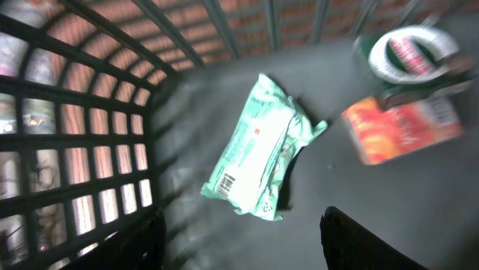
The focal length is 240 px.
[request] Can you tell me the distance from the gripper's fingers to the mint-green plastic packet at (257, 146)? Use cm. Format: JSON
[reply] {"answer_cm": 12.1}
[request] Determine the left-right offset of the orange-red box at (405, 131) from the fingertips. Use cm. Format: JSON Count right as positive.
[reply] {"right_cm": 13.2}
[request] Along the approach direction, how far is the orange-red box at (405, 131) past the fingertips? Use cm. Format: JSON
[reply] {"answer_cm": 10.4}
